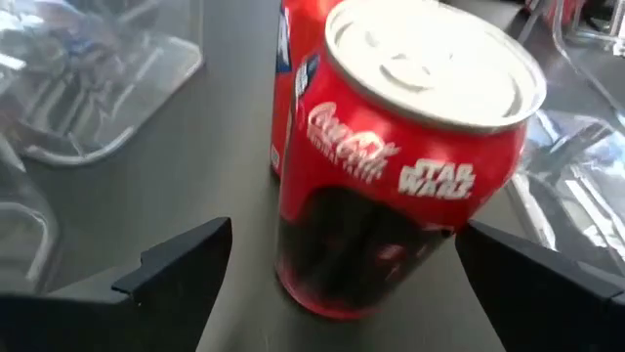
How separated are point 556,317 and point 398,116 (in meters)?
0.055

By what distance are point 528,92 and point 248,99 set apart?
0.655ft

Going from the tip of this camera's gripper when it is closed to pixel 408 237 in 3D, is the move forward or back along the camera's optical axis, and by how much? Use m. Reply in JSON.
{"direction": "back", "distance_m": 0.022}

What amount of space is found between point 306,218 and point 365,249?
0.021m

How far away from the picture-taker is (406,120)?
69mm

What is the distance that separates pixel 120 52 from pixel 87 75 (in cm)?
3.6

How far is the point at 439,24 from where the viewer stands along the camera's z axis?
8.9cm

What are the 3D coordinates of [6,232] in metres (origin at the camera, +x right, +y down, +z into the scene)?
(-0.151, 0.026, 0.153)

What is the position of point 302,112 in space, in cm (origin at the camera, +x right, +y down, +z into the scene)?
(-0.4, -1.8, 8.5)

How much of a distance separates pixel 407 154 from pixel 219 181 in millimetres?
145

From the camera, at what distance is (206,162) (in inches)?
7.86

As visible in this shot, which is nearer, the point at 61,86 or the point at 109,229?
the point at 109,229

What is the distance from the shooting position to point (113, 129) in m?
0.204

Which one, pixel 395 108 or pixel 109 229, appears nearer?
pixel 395 108

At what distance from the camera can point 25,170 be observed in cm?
17.7

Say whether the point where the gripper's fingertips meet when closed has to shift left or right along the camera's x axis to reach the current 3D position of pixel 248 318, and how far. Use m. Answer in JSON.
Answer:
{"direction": "left", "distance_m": 0.042}

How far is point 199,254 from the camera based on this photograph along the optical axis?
8.3 centimetres

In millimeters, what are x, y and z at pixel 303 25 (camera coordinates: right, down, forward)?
(-5, -57, 118)

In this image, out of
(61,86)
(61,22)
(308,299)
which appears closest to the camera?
(308,299)

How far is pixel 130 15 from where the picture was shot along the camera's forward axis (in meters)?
0.285

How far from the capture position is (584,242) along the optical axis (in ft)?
0.683

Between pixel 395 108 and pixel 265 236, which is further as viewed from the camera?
pixel 265 236

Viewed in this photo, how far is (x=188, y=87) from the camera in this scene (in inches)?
9.42

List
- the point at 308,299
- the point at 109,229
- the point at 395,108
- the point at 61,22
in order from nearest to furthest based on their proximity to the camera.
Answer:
1. the point at 395,108
2. the point at 308,299
3. the point at 109,229
4. the point at 61,22

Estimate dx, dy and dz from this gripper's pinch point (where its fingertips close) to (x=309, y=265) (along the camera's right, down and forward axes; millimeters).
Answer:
(-13, 14, 12)

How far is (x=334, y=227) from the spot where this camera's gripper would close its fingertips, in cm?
1.6

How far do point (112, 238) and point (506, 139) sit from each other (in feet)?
0.581
